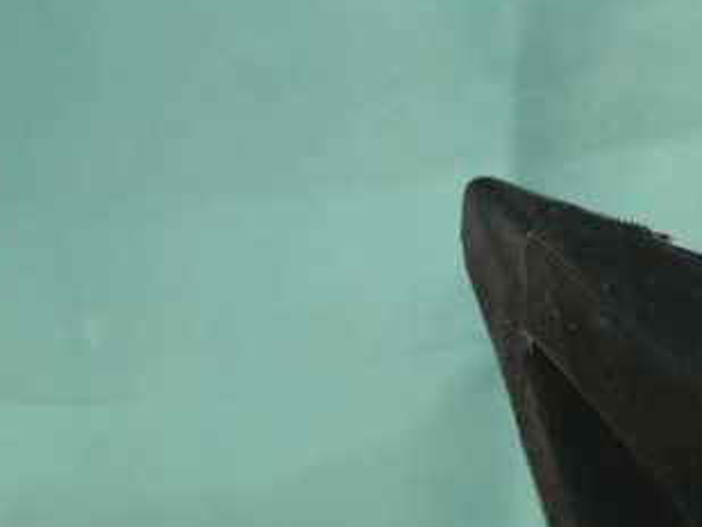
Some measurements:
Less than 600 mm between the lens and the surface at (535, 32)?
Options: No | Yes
Yes
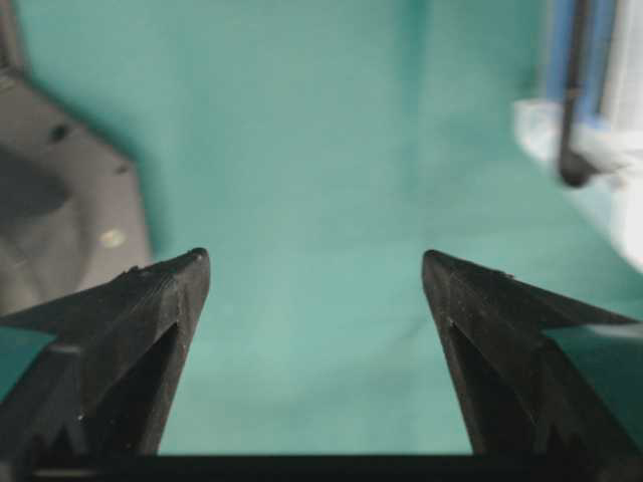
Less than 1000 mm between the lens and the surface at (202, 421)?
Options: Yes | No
Yes
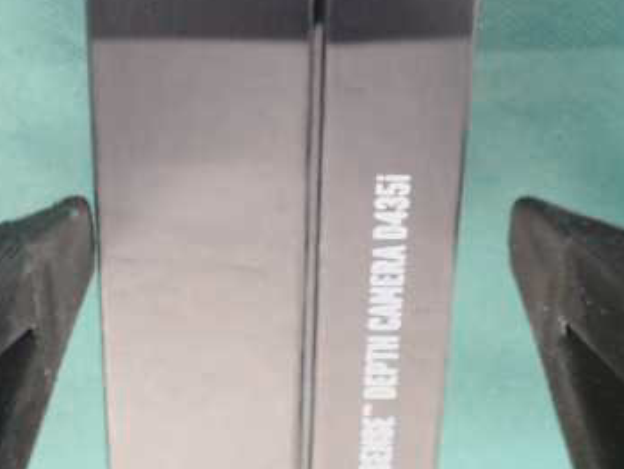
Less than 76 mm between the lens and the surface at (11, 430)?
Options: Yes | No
No
